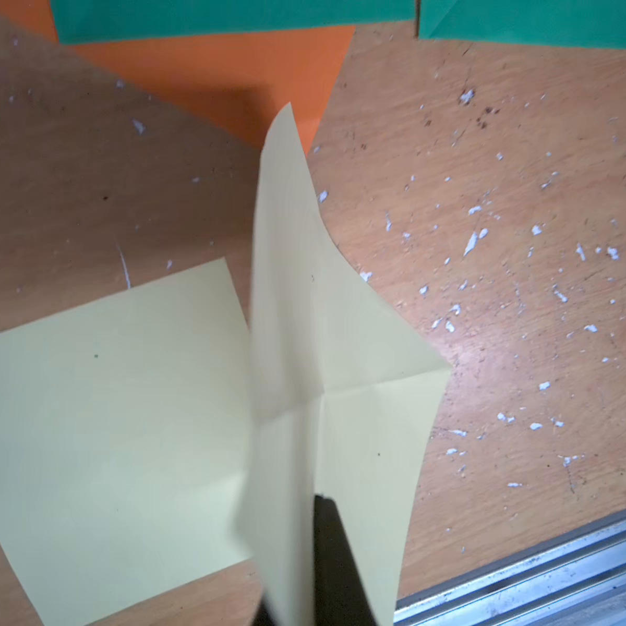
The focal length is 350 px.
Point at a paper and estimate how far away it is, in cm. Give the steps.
Position in the image: (89, 411)
Edge pixels: (61, 312), (157, 593)
Span in the image = sqrt((157 - 61)^2 + (593 - 312)^2) = 297 px
Real span: about 19.7 cm
Distance from the camera = focal length * real span / span in the image = 350 * 19.7 / 297 = 23.2 cm
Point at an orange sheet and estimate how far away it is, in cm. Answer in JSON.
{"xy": [232, 79], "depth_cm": 19.6}
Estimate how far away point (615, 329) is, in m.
0.254
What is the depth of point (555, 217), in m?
0.233
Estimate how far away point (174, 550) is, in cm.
24.8
